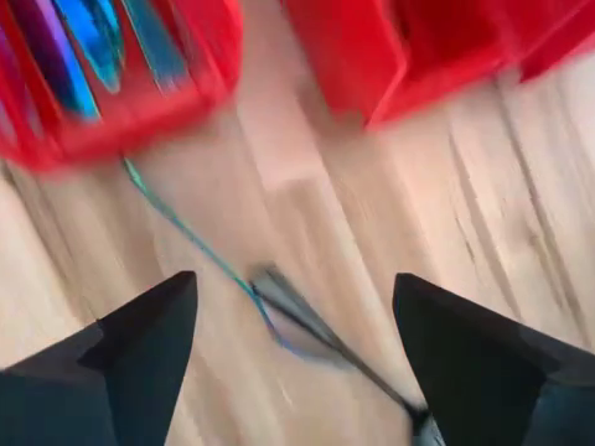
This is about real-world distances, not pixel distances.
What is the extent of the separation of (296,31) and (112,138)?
130mm

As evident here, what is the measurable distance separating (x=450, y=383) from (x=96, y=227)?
0.650 ft

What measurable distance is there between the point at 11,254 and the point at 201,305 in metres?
0.108

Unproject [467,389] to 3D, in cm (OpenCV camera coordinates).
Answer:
(3.2, 3.2, 7.9)

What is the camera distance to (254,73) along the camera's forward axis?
0.239m

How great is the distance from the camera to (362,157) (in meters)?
0.256

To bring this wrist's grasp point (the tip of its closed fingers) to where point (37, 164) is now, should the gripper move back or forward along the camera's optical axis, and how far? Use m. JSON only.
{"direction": "forward", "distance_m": 0.052}

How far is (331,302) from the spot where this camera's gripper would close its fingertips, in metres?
0.147

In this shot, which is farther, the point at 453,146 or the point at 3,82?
the point at 453,146

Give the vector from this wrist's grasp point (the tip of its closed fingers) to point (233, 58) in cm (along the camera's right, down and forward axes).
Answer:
(-2.7, -8.6, 5.4)

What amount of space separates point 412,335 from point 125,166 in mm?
184

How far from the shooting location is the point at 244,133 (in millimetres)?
238

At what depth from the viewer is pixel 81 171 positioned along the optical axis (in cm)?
21.5

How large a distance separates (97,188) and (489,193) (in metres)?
0.245

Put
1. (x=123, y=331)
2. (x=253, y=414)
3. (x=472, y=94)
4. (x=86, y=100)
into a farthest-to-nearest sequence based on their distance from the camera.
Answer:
(x=472, y=94)
(x=253, y=414)
(x=86, y=100)
(x=123, y=331)

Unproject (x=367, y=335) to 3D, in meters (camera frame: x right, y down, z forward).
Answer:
(0.043, 0.070, 0.257)

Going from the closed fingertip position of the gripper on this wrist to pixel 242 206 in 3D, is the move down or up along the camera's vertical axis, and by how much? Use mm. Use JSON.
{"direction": "up", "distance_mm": 28}

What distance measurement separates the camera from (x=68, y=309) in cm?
21.4

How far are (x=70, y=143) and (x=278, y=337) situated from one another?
15.6 cm

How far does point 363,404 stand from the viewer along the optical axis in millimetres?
257

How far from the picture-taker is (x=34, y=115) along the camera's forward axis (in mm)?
186

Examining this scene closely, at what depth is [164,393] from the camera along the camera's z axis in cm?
7.9

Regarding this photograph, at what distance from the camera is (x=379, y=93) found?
0.177m

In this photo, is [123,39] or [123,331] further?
[123,39]

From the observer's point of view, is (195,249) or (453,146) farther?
(453,146)

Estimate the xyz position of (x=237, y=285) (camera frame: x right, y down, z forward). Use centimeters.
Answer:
(-3.6, 3.7, 23.7)

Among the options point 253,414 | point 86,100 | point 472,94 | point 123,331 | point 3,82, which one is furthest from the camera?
point 472,94
